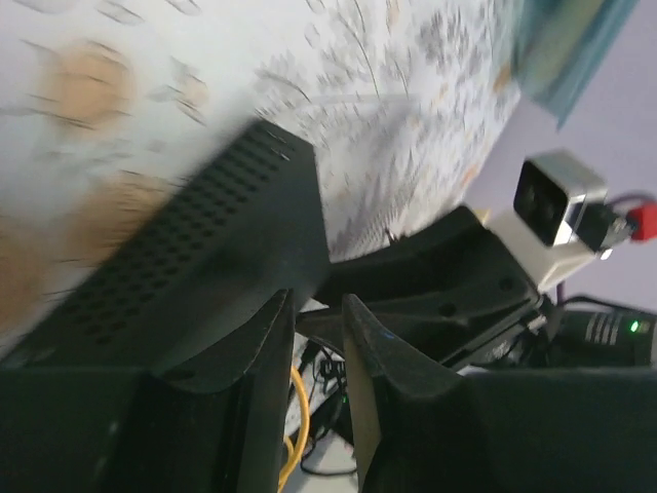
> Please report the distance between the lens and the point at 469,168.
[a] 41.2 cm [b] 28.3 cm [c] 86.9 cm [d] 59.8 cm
d
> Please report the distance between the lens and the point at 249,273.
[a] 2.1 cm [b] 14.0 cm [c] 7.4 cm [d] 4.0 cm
b
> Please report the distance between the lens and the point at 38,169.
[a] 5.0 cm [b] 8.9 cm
b
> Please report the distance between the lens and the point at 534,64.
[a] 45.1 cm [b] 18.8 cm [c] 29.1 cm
a
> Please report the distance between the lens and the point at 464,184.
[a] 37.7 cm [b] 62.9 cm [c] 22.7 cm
b
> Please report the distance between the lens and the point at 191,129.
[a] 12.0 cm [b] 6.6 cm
a
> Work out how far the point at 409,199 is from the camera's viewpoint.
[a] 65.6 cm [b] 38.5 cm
b
